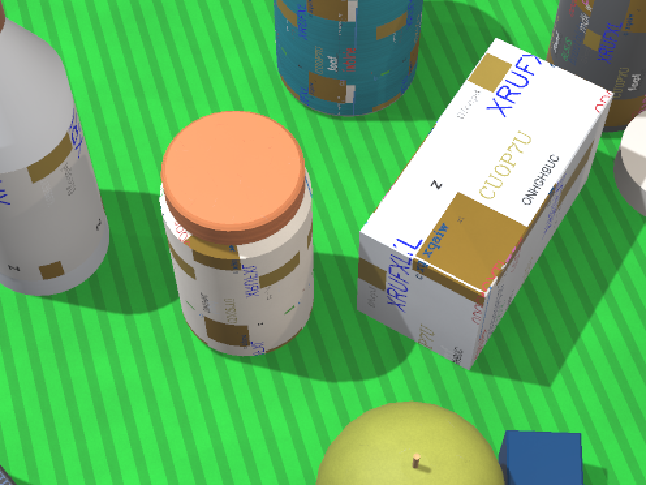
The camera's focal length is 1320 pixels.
Operator: I'm trying to tell which is farther from the camera, point [21, 181] or point [87, 290].
Robot: point [87, 290]
Operator: I'm trying to tell which is farther from the camera, the jar at [240, 231] or point [611, 68].
Robot: point [611, 68]
Operator: I'm trying to tell which is farther from the camera, point [173, 146] or point [433, 106].
Robot: point [433, 106]
Operator: I'm trying to tell which is farther from the camera, point [74, 202] or point [474, 56].
Robot: point [474, 56]
Operator: How far is the bottle at [8, 138] from where the picture was taken in cm?
Robot: 52.7
